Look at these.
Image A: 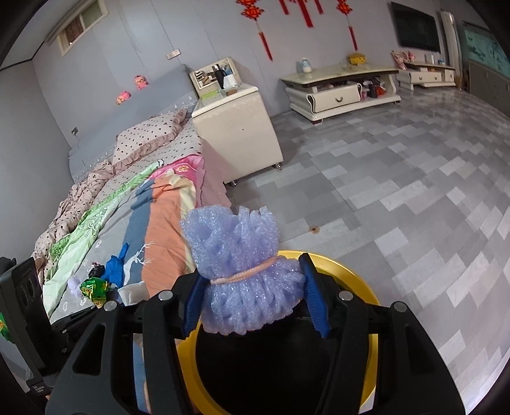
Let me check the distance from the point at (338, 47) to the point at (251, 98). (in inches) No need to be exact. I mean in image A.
About 73 in.
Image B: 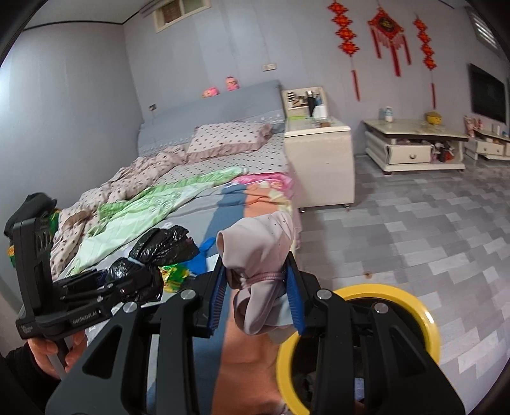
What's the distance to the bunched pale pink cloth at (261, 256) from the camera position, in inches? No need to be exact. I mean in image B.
About 4 in.
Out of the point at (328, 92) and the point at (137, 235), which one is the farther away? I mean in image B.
The point at (328, 92).
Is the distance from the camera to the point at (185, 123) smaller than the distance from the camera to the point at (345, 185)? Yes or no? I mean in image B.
No.
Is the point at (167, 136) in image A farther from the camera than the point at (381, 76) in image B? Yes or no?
No.
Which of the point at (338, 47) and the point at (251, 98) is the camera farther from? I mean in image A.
The point at (338, 47).
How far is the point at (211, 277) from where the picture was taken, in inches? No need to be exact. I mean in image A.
About 4 in.
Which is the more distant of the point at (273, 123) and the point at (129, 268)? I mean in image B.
The point at (273, 123).
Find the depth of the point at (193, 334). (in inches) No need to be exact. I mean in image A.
About 9 in.
